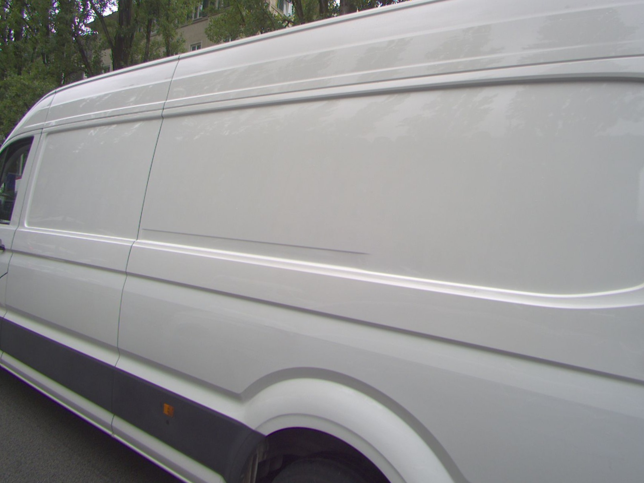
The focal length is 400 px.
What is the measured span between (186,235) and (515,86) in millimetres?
1656

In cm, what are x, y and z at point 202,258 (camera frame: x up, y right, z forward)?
(-8, -56, 191)

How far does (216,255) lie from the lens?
5.96ft

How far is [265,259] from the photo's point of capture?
1820 mm

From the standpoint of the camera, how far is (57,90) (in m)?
3.32

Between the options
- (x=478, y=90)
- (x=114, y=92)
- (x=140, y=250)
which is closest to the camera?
(x=478, y=90)

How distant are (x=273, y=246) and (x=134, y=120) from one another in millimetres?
1569

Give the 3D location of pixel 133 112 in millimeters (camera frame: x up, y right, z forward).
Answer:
(774, -1178, 2587)

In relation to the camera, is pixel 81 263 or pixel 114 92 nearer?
pixel 81 263

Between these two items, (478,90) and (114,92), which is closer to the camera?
(478,90)

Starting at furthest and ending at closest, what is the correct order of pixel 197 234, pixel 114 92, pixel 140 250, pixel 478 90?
1. pixel 114 92
2. pixel 140 250
3. pixel 197 234
4. pixel 478 90

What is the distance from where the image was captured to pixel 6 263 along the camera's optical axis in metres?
3.22

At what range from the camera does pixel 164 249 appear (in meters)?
2.16

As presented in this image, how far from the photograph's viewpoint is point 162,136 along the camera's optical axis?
2.36 m

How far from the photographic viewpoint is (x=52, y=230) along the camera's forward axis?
114 inches

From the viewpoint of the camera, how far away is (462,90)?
114cm

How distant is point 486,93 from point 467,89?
0.06m

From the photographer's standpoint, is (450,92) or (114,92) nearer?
(450,92)

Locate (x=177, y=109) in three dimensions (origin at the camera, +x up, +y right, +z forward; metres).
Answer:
(0.71, -0.80, 2.30)

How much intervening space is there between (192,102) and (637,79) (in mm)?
2009

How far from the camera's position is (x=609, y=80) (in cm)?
98

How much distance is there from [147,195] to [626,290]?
7.35ft

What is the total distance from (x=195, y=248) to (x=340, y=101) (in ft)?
3.44
